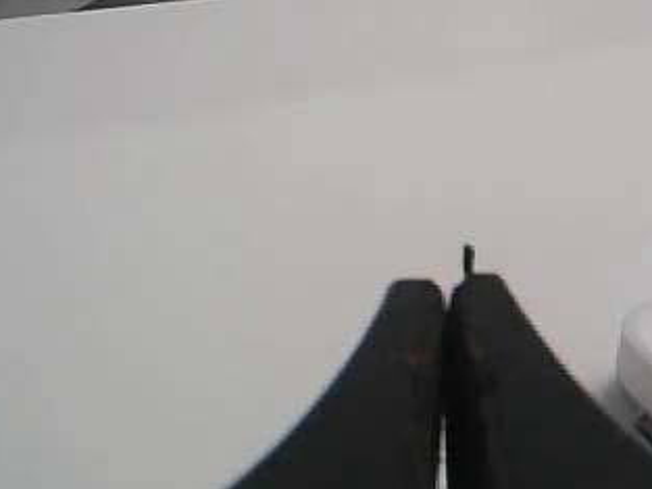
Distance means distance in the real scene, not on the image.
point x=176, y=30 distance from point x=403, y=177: 23 centimetres.
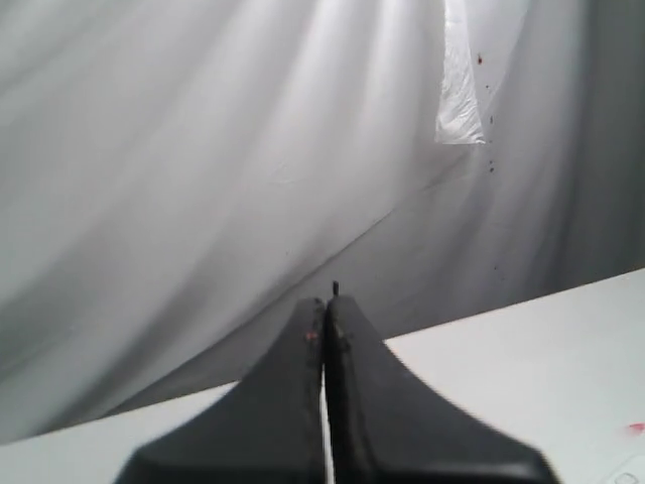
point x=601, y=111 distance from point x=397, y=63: 60 centimetres.
